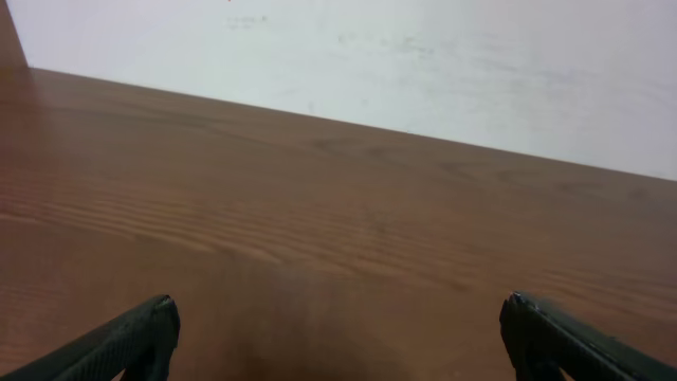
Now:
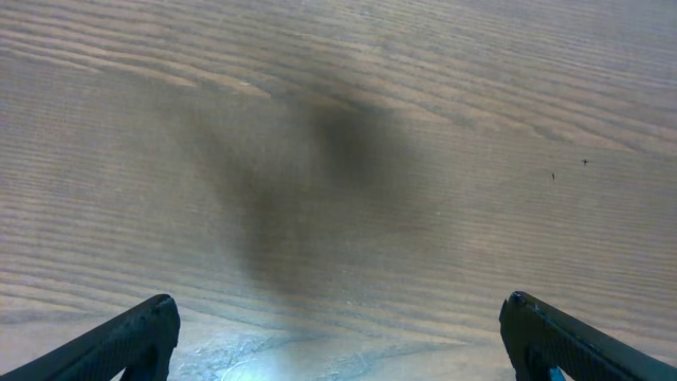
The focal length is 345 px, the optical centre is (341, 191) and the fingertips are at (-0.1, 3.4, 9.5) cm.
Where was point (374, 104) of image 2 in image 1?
[376, 271]
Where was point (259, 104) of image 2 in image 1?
[270, 267]
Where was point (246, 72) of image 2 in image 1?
[261, 243]
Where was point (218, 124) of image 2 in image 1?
[231, 280]
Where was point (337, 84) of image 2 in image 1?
[341, 254]
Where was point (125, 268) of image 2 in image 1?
out of view
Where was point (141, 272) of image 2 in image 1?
out of view
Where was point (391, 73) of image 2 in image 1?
[388, 249]
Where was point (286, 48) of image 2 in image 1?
[297, 228]
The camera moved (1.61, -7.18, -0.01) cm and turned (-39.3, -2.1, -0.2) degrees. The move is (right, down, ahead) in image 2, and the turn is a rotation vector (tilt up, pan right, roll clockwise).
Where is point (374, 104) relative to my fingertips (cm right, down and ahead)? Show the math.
Same point in image 1: (376, 271)
Lens distortion: small
Corrected for the turn = (376, 271) rotated by (39.3, 2.1, 0.2) degrees = (393, 21)
Parallax in y = 21 - 104 = -83 px
Pixels from centre = 21 - 191 = -170 px
Depth = (focal length × move down - pixels from centre × move ahead) / parallax = (345 × (-7.18) - (-170) × (-0.01)) / (-83) = (-2477.1 - 1.7) / (-83) = -2478.8 / (-83) = 29.9 cm
Right of the camera = (x - centre x) × depth / focal length = (374 - 341) × 29.9 / 345 = 2.9 cm
Down from the camera = (y - centre y) × depth / focal length = (104 - 191) × 29.9 / 345 = -7.5 cm
Offset = (right, down, depth) - fingertips = (2.9, -7.5, 29.9) - (-0.1, 3.4, 9.5) = (3.0, -10.9, 20.4) cm
Between the fingers? no
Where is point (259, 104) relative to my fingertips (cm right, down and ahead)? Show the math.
Same point in image 1: (270, 267)
Lens distortion: small
Corrected for the turn = (270, 267) rotated by (39.3, 2.1, 0.2) degrees = (278, 16)
Parallax in y = 16 - 104 = -88 px
Pixels from centre = 16 - 191 = -175 px
Depth = (focal length × move down - pixels from centre × move ahead) / parallax = (345 × (-7.18) - (-175) × (-0.01)) / (-88) = (-2477.1 - 1.75) / (-88) = -2478.85 / (-88) = 28.2 cm
Right of the camera = (x - centre x) × depth / focal length = (259 - 341) × 28.2 / 345 = -6.7 cm
Down from the camera = (y - centre y) × depth / focal length = (104 - 191) × 28.2 / 345 = -7.1 cm
Offset = (right, down, depth) - fingertips = (-6.7, -7.1, 28.2) - (-0.1, 3.4, 9.5) = (-6.6, -10.5, 18.7) cm
Between the fingers? no
